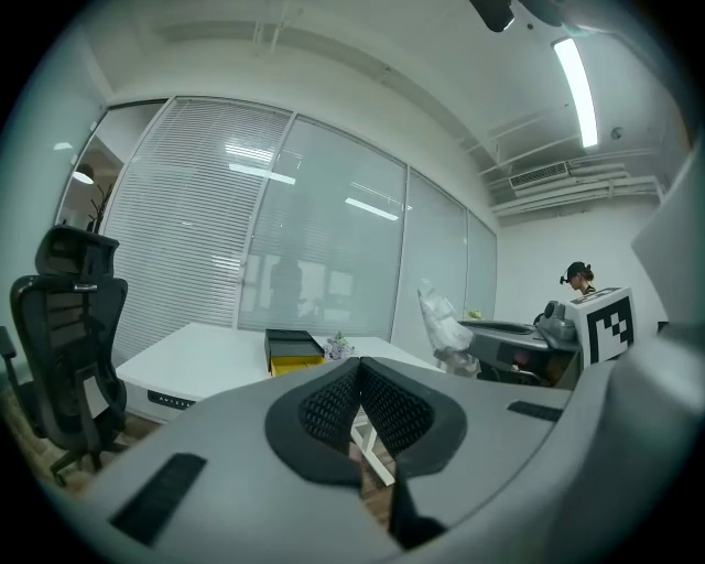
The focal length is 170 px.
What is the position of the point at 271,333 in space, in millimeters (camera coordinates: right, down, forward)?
(-352, 227, 646)

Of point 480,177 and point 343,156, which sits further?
point 480,177

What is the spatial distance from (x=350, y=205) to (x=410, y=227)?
22.83 inches

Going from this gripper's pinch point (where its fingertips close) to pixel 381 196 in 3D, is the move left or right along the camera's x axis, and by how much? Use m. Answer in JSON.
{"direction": "right", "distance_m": 0.209}

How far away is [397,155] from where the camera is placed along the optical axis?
130.7cm

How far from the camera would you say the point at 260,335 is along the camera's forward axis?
31.54 inches

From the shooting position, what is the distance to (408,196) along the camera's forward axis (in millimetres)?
1356

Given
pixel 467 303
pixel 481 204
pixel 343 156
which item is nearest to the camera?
pixel 343 156

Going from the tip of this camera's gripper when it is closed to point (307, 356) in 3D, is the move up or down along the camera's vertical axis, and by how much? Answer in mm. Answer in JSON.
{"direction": "down", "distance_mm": 234}

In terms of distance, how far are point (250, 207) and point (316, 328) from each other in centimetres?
83.0

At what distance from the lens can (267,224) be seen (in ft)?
2.85

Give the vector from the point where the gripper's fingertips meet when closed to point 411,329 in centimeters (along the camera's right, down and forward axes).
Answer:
(48.7, 38.2, 126.1)

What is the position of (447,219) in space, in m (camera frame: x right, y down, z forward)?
(1.040, -0.673, 1.655)

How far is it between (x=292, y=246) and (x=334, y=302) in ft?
1.43

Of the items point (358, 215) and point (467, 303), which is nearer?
point (358, 215)

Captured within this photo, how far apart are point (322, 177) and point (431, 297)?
44.94 inches

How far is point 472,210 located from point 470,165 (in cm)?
98.7

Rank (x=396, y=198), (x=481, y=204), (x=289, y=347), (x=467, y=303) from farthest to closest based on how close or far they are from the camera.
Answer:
(x=481, y=204), (x=467, y=303), (x=396, y=198), (x=289, y=347)

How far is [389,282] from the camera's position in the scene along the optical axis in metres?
1.26

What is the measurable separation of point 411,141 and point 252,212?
176.8 cm

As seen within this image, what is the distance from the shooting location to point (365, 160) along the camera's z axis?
1172 millimetres

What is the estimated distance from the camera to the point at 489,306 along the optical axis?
2213 millimetres

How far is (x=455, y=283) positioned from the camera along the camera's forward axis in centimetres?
169.6

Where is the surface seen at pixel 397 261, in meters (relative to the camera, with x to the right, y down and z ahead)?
(0.339, -0.146, 1.294)

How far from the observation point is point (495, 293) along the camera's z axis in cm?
232.2

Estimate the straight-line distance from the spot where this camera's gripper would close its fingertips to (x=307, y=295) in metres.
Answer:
0.92

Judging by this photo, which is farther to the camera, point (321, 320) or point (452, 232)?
point (452, 232)
